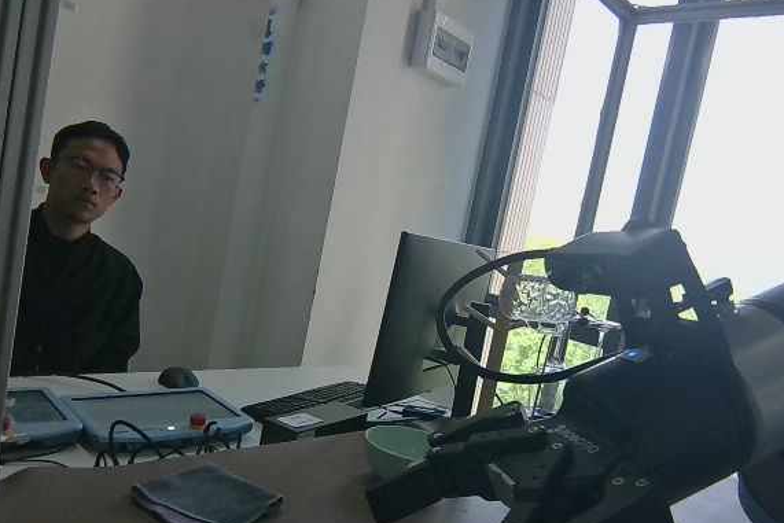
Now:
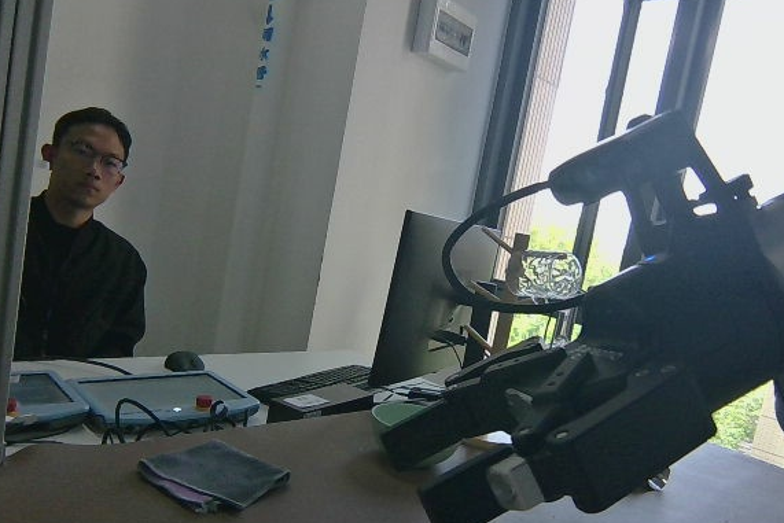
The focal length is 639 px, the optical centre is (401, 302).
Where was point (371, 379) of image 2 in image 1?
[365, 397]
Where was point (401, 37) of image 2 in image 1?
[399, 53]
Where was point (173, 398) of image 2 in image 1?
[167, 417]
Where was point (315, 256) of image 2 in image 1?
[311, 269]
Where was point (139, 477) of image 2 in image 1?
[132, 501]
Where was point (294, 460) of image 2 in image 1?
[287, 484]
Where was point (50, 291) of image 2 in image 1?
[45, 305]
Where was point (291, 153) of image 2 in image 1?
[289, 166]
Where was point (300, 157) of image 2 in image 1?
[297, 170]
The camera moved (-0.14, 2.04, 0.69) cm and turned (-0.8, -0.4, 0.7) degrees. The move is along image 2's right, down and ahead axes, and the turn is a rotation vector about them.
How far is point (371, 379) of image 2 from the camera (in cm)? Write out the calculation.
Same point in image 1: (365, 397)
Lens distortion: small
Corrected for the turn = (365, 397) rotated by (0.8, 0.4, -0.7) degrees = (371, 388)
Parallax in y = 388 - 379 = 9 px, too small to triangulate
Estimated depth ≈ 112.5 cm
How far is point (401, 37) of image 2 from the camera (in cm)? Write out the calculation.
Same point in image 1: (399, 53)
Lens distortion: small
Corrected for the turn = (399, 53) rotated by (0.8, 0.4, -0.7) degrees = (400, 43)
Parallax in y = 43 - 37 = 6 px, too small to triangulate
Estimated depth ≈ 266.4 cm
